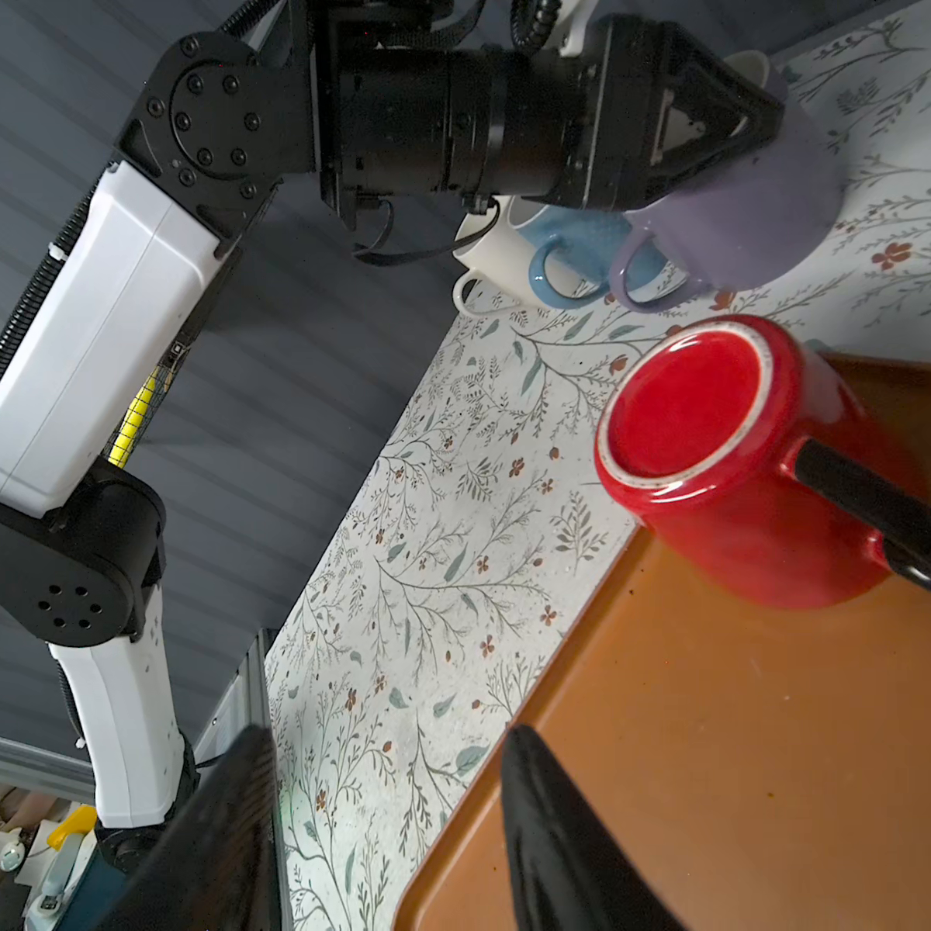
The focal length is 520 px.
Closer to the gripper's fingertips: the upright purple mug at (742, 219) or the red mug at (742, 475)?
The red mug.
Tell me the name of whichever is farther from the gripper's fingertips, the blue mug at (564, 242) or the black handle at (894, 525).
The blue mug.
